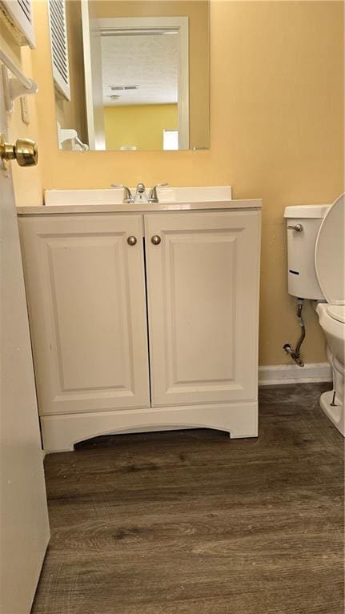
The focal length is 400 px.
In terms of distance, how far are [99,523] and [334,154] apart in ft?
5.33

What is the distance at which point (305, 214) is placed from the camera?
5.11ft

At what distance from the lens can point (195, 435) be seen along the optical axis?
4.83ft

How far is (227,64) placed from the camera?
1.59m

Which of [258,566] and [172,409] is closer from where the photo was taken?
[258,566]

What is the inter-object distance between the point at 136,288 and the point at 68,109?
2.75 feet

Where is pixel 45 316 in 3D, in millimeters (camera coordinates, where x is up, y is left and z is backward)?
(-30, 401, -1261)

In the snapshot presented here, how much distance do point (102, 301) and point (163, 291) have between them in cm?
20

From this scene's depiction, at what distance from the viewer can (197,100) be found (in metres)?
1.60

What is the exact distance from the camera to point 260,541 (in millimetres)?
979

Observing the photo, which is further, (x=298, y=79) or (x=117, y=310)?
(x=298, y=79)

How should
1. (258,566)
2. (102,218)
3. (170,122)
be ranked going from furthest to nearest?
(170,122) → (102,218) → (258,566)

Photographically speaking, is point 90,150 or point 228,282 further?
point 90,150

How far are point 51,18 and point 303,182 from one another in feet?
3.83

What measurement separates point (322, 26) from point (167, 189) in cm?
88

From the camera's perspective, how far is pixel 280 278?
1.78m

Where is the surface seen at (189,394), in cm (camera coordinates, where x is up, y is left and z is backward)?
(-30, -6, -137)

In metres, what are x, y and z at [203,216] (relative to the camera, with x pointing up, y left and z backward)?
(0.28, -0.10, -1.24)

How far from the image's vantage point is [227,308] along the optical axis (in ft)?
4.32

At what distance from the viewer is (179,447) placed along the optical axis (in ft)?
4.57

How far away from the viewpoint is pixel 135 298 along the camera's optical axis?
128 centimetres

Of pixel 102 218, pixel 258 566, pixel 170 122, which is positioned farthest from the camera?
pixel 170 122

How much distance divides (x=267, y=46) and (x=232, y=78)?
0.18 m
